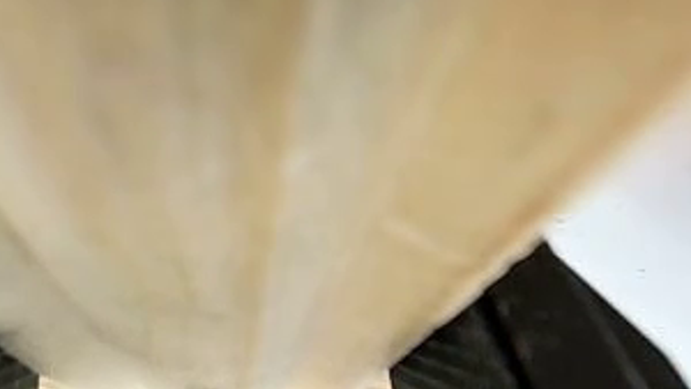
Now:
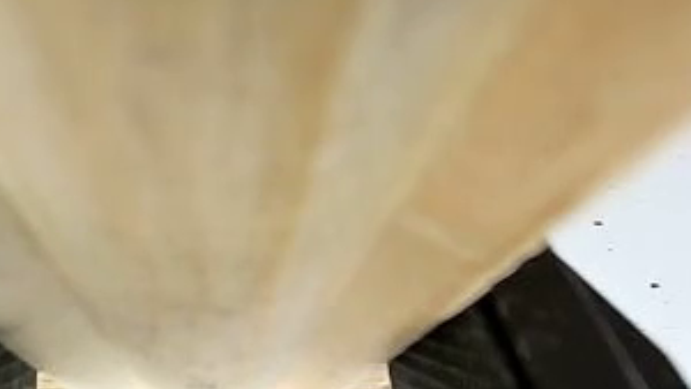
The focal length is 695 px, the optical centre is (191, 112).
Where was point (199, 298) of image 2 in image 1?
moved
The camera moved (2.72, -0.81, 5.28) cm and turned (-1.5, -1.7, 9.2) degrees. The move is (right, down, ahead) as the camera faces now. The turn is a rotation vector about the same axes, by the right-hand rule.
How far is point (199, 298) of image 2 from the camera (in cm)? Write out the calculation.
Match in image 1: it moved, so can't triangulate
Depth ≈ 6.2 cm
